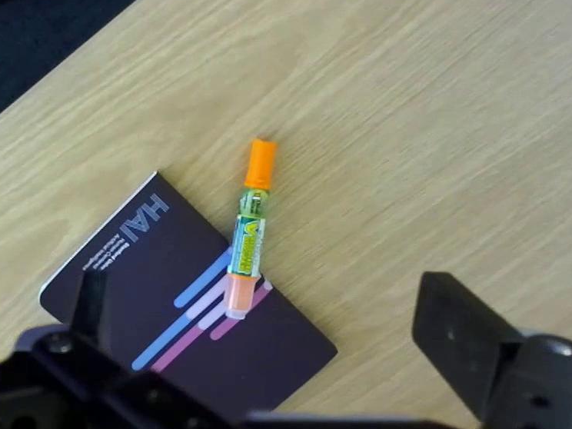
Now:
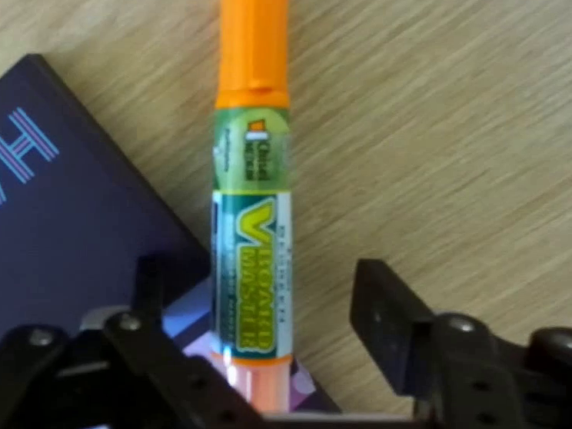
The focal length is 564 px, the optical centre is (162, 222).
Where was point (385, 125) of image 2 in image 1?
[314, 193]
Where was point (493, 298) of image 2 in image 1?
[359, 256]
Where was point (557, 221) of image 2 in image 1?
[380, 225]
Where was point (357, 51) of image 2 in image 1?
[302, 167]
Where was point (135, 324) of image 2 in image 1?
on the gripper
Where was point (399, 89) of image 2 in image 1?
[318, 180]
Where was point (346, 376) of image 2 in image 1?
[304, 291]
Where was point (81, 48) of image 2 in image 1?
[200, 171]
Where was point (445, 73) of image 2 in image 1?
[335, 173]
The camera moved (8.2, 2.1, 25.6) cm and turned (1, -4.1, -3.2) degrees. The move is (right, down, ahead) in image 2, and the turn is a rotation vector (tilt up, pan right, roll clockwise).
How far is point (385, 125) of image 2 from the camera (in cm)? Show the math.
Same point in image 1: (314, 193)
Lens distortion: small
Corrected for the turn = (314, 193) rotated by (-1, 4.1, 3.2) degrees = (359, 212)
Parallax in y = 212 − 125 = 87 px
Pixels from centre = 212 − 222 = -10 px
Depth = (focal length × move down − pixels from centre × move ahead) / parallax = (564 × 2.1 − (-10) × 25.6) / 87 = (1184.4 − (-256)) / 87 = 1440.4 / 87 = 16.6 cm
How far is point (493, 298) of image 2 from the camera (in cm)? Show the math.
Same point in image 1: (359, 256)
Lens distortion: small
Corrected for the turn = (359, 256) rotated by (-1, 4.1, 3.2) degrees = (403, 279)
Parallax in x = 403 − 493 = -90 px
Pixels from centre = 403 − 162 = 241 px
Depth = (focal length × move right − pixels from centre × move ahead) / parallax = (564 × 8.2 − 241 × 25.6) / (-90) = (4624.8 − 6169.6) / (-90) = -1544.8 / (-90) = 17.2 cm
